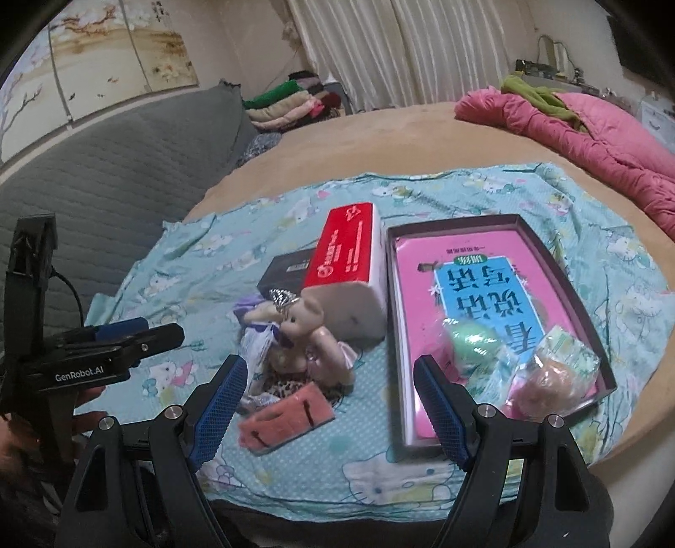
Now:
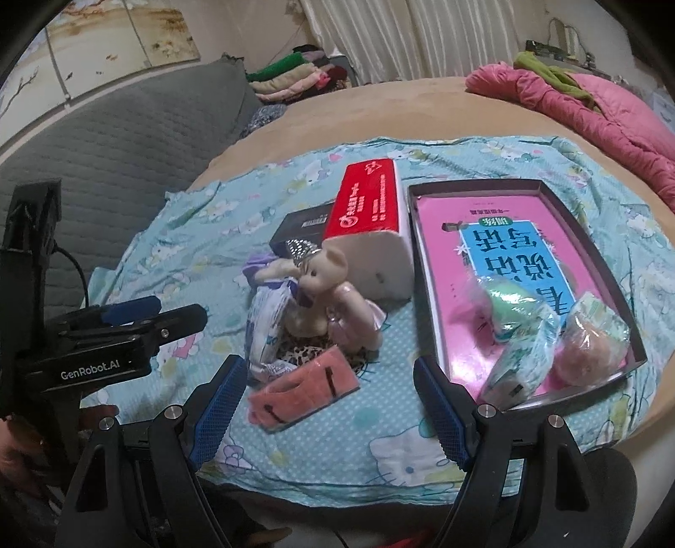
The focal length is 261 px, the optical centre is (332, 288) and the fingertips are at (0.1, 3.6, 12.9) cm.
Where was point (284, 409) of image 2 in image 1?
[269, 435]
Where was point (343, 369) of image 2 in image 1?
[319, 402]
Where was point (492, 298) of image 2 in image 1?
[454, 340]
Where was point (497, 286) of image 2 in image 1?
[461, 328]
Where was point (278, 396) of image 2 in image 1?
[263, 424]
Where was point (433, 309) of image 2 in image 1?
[404, 347]
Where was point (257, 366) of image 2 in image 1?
[246, 398]
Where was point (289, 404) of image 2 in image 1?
[273, 431]
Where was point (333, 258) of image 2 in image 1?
[310, 307]
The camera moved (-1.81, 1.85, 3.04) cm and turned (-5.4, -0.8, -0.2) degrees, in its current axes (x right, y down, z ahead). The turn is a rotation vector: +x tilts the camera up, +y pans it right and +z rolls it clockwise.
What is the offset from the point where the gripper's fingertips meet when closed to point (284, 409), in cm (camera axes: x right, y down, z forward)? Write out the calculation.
Same point in image 1: (269, 435)
Lens distortion: too large to triangulate
Depth ≈ 19.9 cm
Right of the camera ≈ -4.0 cm
Down from the camera ≈ 10.1 cm
From the fingertips = (right, down, depth) - fingertips = (-4.0, 10.1, 19.9) - (0.1, 3.6, 12.9) = (-4.1, 6.5, 7.0) cm
Between the fingers? no
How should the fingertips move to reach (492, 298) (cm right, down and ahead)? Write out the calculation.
Same point in image 1: (454, 340)
Lens distortion: too large to triangulate
Depth ≈ 18.6 cm
Right of the camera ≈ 13.1 cm
Down from the camera ≈ 0.8 cm
From the fingertips = (right, down, depth) - fingertips = (13.1, 0.8, 18.6) - (0.1, 3.6, 12.9) = (13.0, -2.8, 5.7) cm
Between the fingers? no
